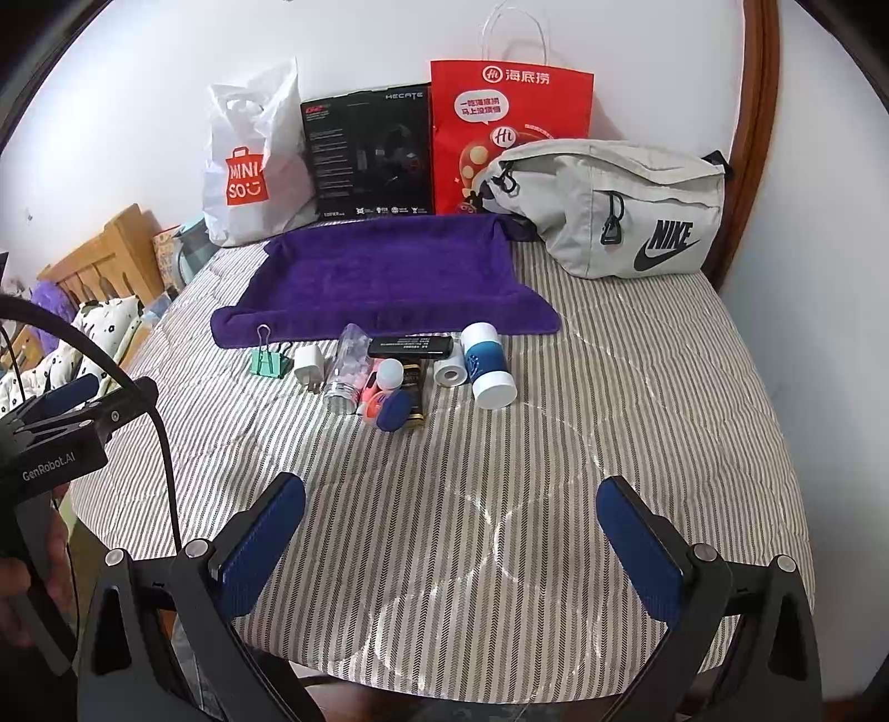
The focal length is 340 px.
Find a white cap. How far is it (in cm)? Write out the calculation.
Pixel: (495, 389)
Endpoints: (474, 396), (515, 384)
Apparent span = sqrt((515 - 474)^2 + (396 - 384)^2) = 43 px
True span: about 3.4 cm
Depth = focal length * true span / apparent span = 340 * 3.4 / 43 = 26.9 cm
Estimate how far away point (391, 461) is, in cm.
26.4
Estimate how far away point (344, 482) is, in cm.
25.2
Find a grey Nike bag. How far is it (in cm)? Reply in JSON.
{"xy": [622, 209], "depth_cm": 32.3}
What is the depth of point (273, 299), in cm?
39.8
